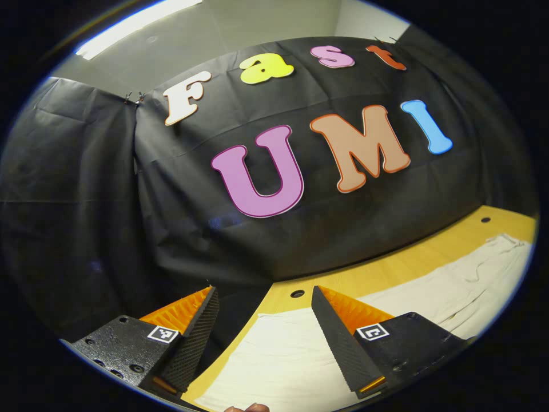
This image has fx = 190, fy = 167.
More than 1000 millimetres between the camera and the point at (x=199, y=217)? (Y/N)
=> N
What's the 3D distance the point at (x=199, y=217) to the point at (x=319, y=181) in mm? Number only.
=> 461
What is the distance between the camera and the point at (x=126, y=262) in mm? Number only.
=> 516
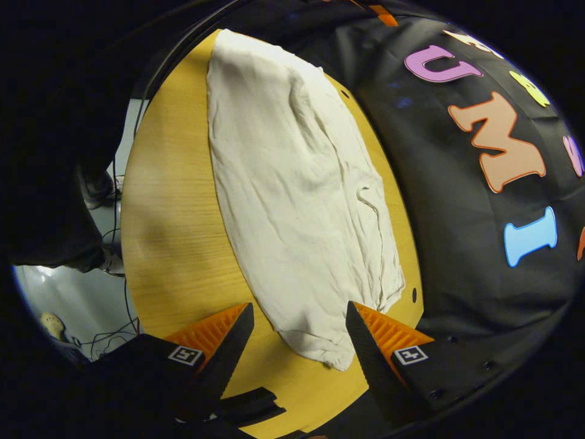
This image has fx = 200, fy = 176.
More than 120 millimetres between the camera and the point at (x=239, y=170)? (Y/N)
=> Y
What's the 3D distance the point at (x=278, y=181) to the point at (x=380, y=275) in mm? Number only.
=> 254
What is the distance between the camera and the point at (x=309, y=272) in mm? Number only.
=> 202
